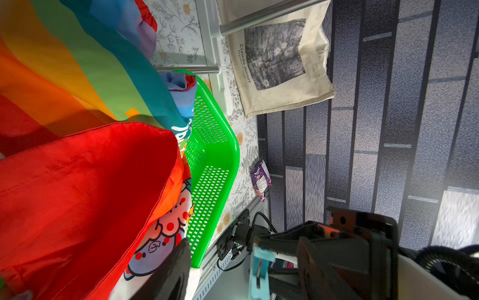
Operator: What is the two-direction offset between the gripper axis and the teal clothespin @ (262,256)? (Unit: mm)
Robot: right: 15mm, then down: 35mm
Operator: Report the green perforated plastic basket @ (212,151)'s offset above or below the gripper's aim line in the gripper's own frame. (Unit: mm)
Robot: down: 122mm
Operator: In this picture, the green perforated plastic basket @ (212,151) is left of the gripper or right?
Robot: left
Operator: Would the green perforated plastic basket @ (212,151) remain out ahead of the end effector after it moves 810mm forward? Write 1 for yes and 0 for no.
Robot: 0
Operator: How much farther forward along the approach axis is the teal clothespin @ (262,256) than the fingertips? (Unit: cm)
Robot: 1.5cm
